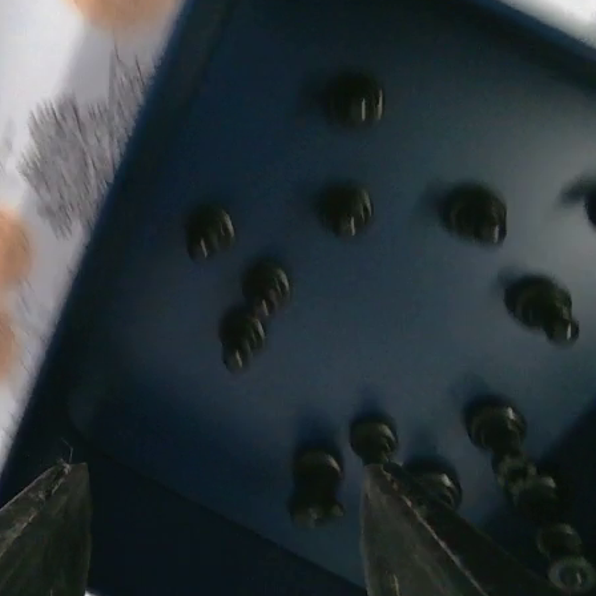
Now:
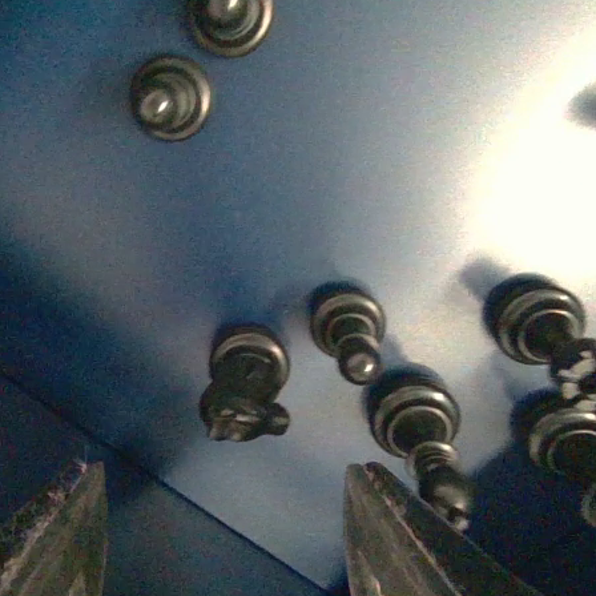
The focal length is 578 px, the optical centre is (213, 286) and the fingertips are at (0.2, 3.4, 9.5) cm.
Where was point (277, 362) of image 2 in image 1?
[336, 472]
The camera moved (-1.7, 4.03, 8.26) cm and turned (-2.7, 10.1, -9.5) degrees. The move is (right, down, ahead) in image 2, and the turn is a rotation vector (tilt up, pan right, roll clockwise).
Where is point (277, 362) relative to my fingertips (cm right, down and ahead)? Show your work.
Same point in image 1: (336, 472)
Lens distortion: small
Corrected for the turn = (336, 472) rotated by (2.7, -10.1, 9.5) degrees = (203, 448)
Disparity in y = 448 - 362 = 86 px
Pixels from centre = 448 - 286 = 162 px
Depth = (focal length × move down - pixels from centre × move ahead) / disparity = (578 × 4.03 - 162 × 8.26) / 86 = (2329.34 - 1338.12) / 86 = 991.22 / 86 = 11.5 cm
Right of the camera = (x - centre x) × depth / focal length = (277 - 213) × 11.5 / 578 = 1.3 cm
Down from the camera = (y - centre y) × depth / focal length = (362 - 286) × 11.5 / 578 = 1.5 cm
From the fingertips = (right, down, depth) - fingertips = (1.3, 1.5, 11.5) - (0.2, 3.4, 9.5) = (1.1, -1.9, 2.0) cm
Between the fingers? no
